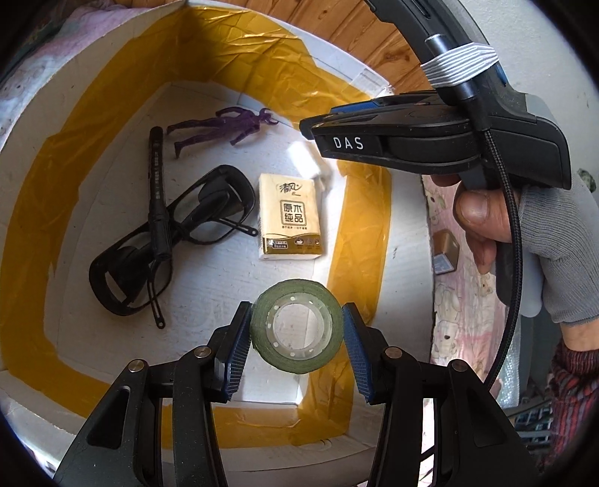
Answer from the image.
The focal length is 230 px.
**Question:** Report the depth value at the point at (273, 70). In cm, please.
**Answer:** 18.2 cm

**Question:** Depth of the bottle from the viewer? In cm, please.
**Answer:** no bottle in view

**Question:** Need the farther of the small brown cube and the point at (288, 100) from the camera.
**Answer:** the small brown cube

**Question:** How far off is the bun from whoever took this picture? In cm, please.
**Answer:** bun not visible

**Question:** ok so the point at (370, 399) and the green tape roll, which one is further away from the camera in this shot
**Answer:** the green tape roll

